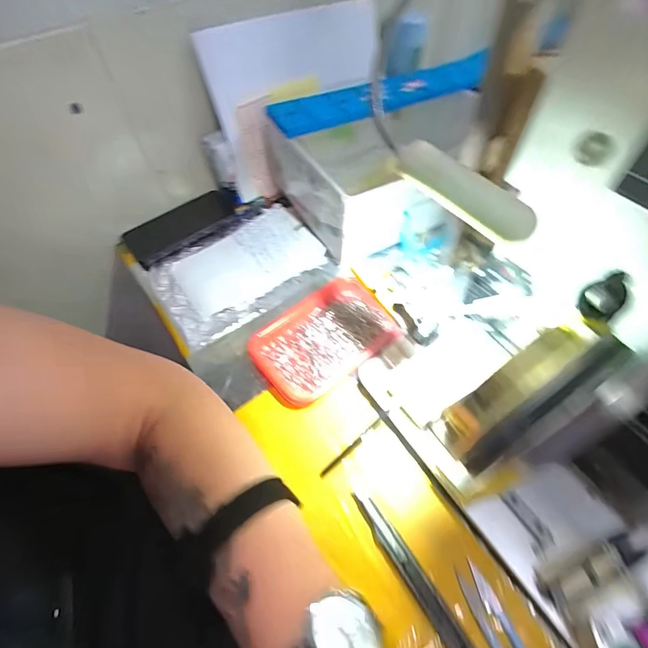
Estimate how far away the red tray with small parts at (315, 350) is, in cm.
41.8
